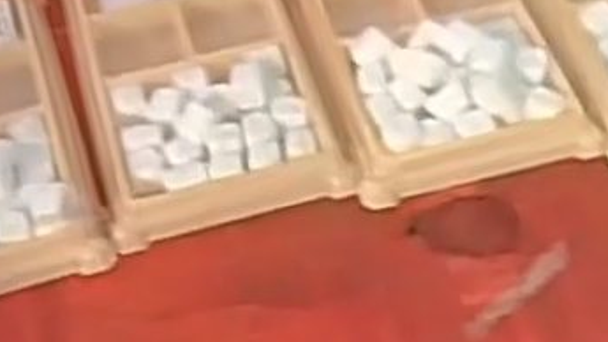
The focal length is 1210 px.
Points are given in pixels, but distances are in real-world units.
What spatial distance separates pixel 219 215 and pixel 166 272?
0.02 metres

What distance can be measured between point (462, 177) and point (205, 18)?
111 mm

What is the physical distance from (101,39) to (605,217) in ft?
0.60

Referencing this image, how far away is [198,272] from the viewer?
374 mm

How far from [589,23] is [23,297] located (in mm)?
207

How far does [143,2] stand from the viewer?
1.429ft

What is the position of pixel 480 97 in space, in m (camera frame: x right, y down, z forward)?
(0.056, -0.023, 0.389)

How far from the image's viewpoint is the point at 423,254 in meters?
0.37

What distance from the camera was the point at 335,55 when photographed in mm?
413

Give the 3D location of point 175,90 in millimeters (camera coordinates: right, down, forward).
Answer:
(-43, -27, 407)

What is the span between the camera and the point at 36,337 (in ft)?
1.19

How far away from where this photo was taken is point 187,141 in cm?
39.1

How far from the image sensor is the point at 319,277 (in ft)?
1.22

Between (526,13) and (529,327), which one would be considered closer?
(529,327)

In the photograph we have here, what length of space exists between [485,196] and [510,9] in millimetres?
77

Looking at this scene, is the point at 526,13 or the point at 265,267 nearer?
the point at 265,267

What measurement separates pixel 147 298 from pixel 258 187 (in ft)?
0.16

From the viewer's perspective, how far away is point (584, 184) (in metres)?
0.38

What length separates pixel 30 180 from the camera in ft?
1.25

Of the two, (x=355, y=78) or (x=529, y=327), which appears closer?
(x=529, y=327)

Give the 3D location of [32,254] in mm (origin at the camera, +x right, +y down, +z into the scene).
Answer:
(-83, 26, 370)
